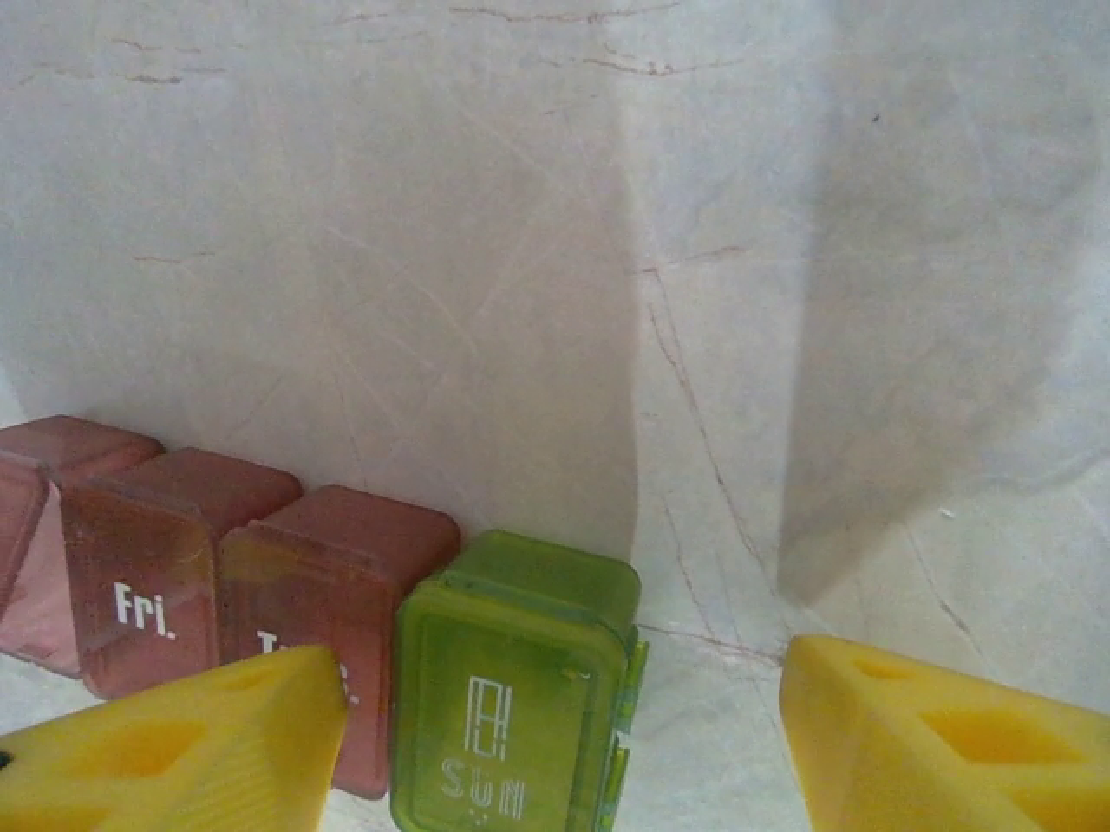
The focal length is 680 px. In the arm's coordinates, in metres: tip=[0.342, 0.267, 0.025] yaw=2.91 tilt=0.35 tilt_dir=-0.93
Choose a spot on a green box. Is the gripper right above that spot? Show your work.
Green box: at (522, 654)
Where the gripper would land: (557, 675)
Offset right in the image: about -0.001 m
Offset up in the image: about 0.010 m
Image right, in the arm's axes = (cos(yaw), sin(yaw)) = (cos(2.91), sin(2.91)) = (-0.973, 0.230)
Image up, in the arm's axes = (-sin(yaw), cos(yaw)) = (-0.230, -0.973)
Move = offset right * image right + offset up * image up = -0.001 * (-0.973, 0.230) + 0.010 * (-0.230, -0.973) = (-0.001, -0.010) m
Goal = tip + move = (0.342, 0.267) + (-0.001, -0.010) = (0.341, 0.257) m
Distance to move = sqrt((-0.001)^2 + (-0.010)^2) = 0.010 m
Lined up (within 0.02 m)? 0.010 < 0.02, so yes
